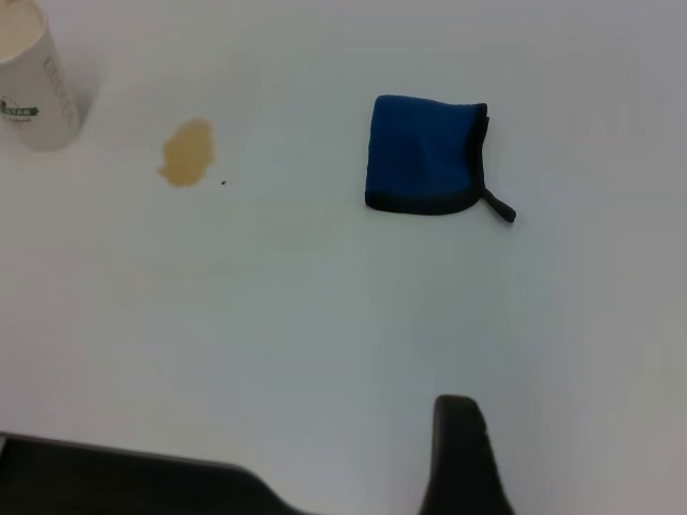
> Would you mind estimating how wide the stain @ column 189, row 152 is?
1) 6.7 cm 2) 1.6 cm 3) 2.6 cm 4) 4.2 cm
1)
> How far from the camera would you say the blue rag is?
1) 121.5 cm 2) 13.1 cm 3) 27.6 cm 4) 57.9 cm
4)
